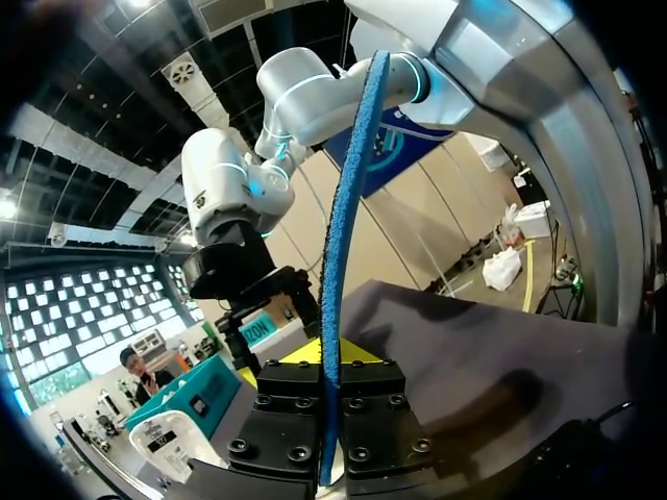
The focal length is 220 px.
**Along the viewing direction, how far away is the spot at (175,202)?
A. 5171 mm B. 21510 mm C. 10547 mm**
A

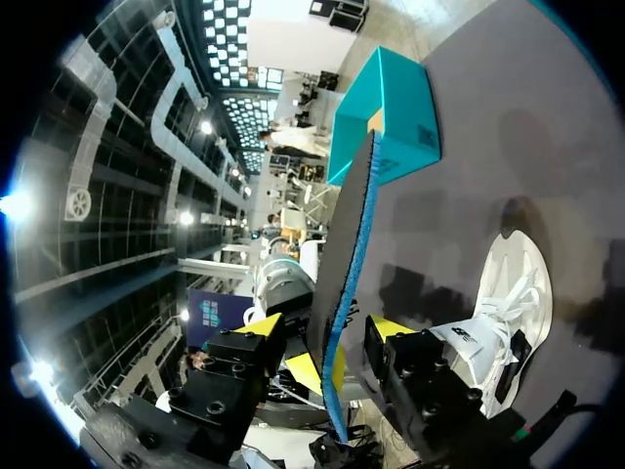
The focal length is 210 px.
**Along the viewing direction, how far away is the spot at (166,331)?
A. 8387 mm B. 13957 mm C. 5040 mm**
C

